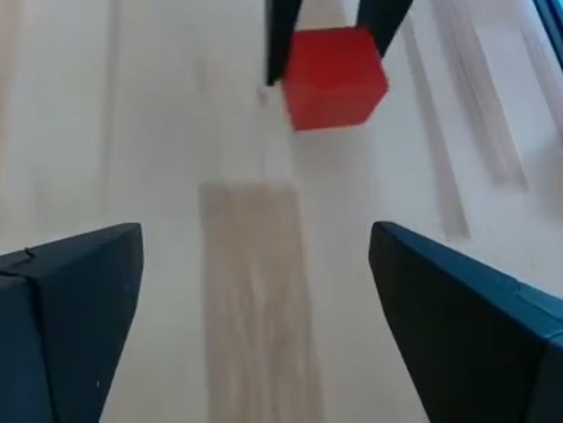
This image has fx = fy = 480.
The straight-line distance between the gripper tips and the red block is 9.5 cm.
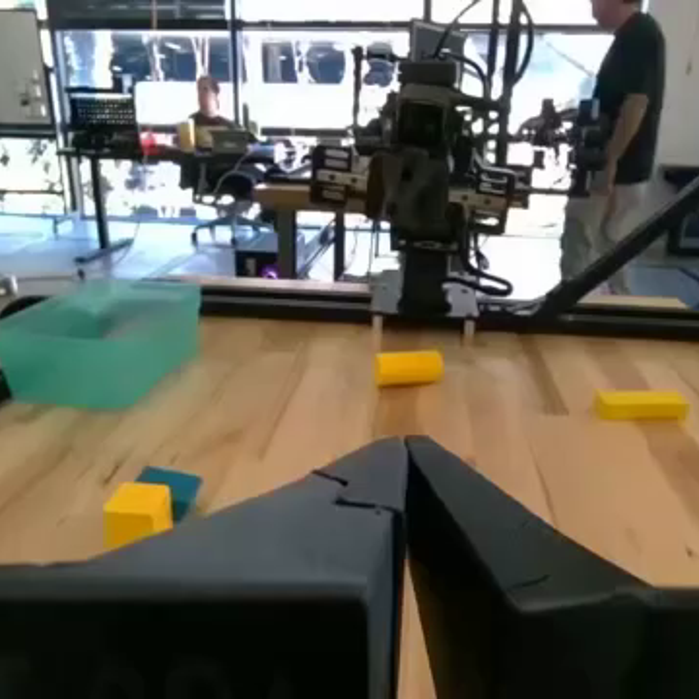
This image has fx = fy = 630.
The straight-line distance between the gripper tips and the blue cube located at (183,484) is 31.6 cm.
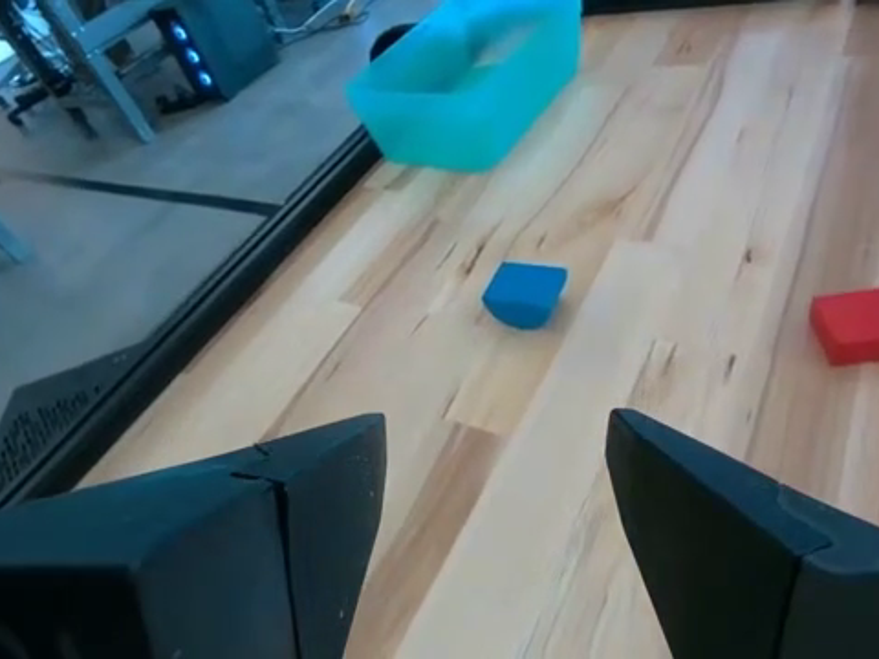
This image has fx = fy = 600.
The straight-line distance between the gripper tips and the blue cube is 21.5 cm.
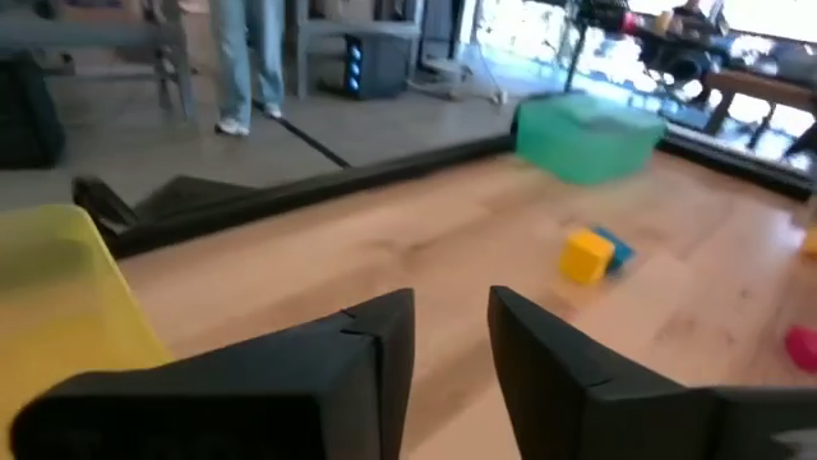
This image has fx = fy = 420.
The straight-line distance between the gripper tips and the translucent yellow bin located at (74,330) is 24.0 cm.
